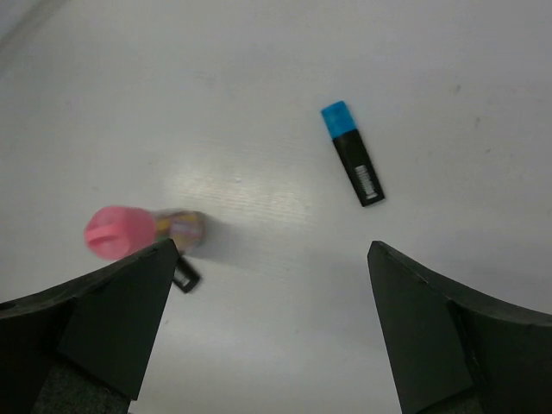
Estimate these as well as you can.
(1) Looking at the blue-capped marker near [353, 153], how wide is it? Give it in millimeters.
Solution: 26 mm
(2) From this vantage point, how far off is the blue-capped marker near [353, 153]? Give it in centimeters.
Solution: 32.2 cm
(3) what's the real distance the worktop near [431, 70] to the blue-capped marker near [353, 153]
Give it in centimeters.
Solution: 11.2 cm
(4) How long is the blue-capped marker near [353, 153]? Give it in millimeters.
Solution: 104 mm
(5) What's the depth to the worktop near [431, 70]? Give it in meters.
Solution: 0.324 m
